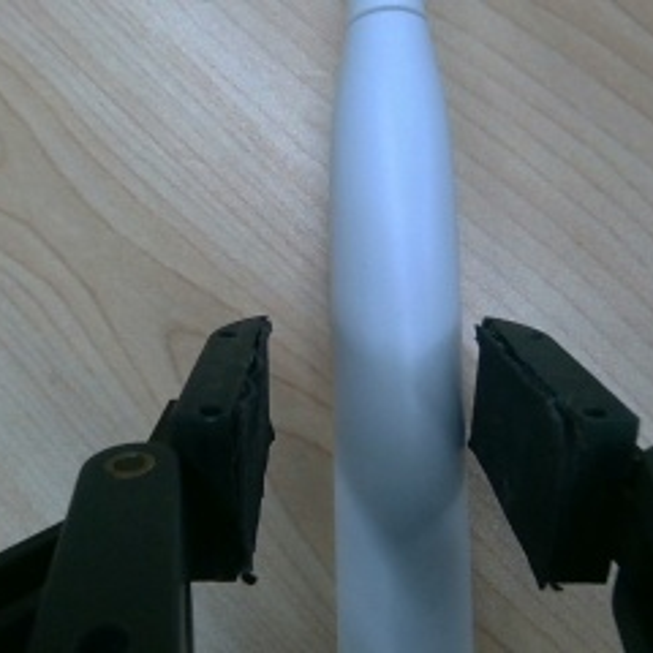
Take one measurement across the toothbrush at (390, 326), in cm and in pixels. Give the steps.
True size ≈ 2.0 cm
Edges: (334, 328), (459, 325)
Size in pixels = √((459 − 334)² + (328 − 325)²) = 125 px
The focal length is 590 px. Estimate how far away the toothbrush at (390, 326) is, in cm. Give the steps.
Depth = focal length × true size / size in pixels = 590 × 2.0 / 125 = 9.4 cm
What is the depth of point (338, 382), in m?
0.096
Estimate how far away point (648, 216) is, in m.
0.125
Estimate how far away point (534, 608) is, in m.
0.123
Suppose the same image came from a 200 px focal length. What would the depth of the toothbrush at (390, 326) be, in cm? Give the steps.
Depth = focal length × true size / size in pixels = 200 × 2.0 / 125 = 3.2 cm
